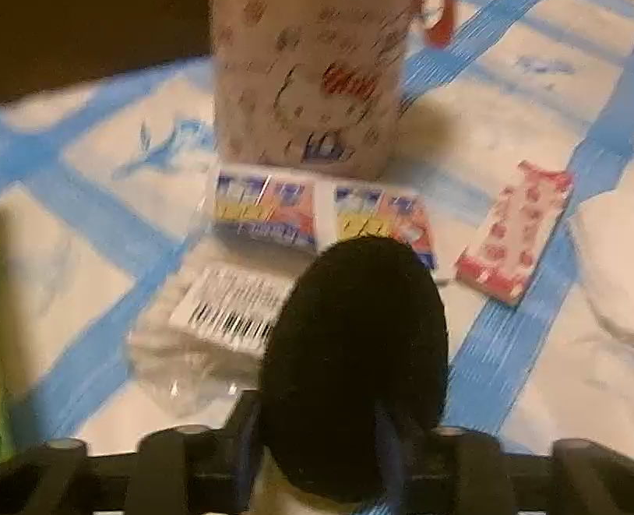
Prompt: what is distance of pixel (343, 448) to the camera
Tell me briefly.
Response: Around 5.7 inches.

Prompt: Does pixel (365, 440) lie beyond 8.6 inches of the camera? Write 1 for yes and 0 for no.
Response: 0

Prompt: please estimate depth for pixel (383, 101)
Answer in a sentence.
Response: The camera is 9.3 inches from pixel (383, 101).

Prompt: Check whether the distance from the camera to pixel (276, 159) exceeds 20 inches. Write 1 for yes and 0 for no.
Response: 0

Prompt: Measure how much further back pixel (341, 189) is relative to pixel (360, 509). Tell me briefly.
Response: Approximately 3.0 inches.

Prompt: I want to know how far pixel (383, 101) is from pixel (343, 448). Tell me briefly.
Response: approx 5.8 inches

Prompt: Depth reading at pixel (296, 351)? Tell me briefly.
Response: Estimated at 5.7 inches.

Prompt: Report the point-to-point distance between pixel (365, 440) and pixel (296, 351). Answer in a sentence.
Response: The distance is about 1.2 inches.

